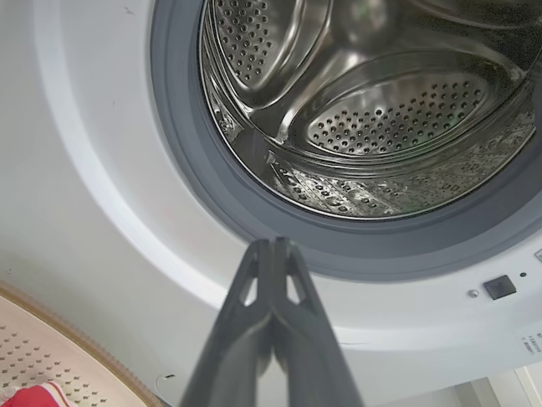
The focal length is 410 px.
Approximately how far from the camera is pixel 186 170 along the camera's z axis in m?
0.364

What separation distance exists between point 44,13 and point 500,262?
16.21 inches

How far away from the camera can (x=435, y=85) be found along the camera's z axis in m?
0.673

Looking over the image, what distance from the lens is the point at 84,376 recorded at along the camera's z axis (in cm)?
41.3

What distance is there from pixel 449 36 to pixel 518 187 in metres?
0.369

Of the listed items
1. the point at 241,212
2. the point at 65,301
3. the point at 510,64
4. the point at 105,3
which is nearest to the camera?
the point at 105,3

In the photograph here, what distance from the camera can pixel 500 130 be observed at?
2.137 feet

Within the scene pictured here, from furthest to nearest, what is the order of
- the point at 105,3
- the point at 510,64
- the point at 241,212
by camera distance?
the point at 510,64 → the point at 241,212 → the point at 105,3

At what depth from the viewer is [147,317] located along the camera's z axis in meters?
0.454

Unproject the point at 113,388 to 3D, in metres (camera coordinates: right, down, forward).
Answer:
(-0.163, 0.191, 0.415)

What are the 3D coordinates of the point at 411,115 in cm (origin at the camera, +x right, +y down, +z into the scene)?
(23.9, -15.0, 70.9)

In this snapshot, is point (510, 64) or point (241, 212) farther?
point (510, 64)

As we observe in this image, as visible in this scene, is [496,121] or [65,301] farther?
[496,121]

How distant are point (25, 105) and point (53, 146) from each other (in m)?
0.037

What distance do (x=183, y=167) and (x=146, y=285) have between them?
14.1cm

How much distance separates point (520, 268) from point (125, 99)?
364 mm

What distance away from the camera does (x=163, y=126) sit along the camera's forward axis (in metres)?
0.344

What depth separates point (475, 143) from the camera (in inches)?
26.76

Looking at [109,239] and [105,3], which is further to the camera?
[109,239]

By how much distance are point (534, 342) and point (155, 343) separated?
40.0cm

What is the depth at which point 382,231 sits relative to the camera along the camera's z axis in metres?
0.419

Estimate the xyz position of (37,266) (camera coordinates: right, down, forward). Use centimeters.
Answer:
(-25.4, 6.9, 44.5)

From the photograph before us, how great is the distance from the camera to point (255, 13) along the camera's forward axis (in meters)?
0.660
